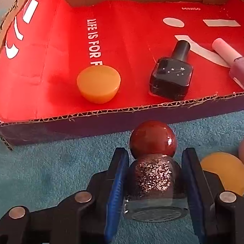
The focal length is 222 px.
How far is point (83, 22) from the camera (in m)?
0.289
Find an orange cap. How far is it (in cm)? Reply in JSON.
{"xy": [99, 84], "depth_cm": 17.8}
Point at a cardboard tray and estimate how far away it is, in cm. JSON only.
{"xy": [120, 120], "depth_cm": 14.7}
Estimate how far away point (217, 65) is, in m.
0.243
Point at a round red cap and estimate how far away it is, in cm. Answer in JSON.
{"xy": [153, 143], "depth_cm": 11.1}
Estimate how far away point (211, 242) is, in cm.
6.1
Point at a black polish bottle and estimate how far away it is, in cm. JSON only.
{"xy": [172, 77], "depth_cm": 18.8}
